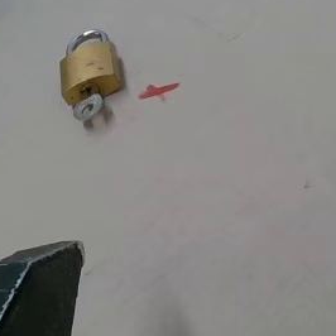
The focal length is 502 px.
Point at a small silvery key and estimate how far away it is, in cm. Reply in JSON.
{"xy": [87, 107], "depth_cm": 20.9}
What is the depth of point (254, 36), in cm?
21.5
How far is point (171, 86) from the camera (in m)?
0.212
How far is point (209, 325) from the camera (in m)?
0.146
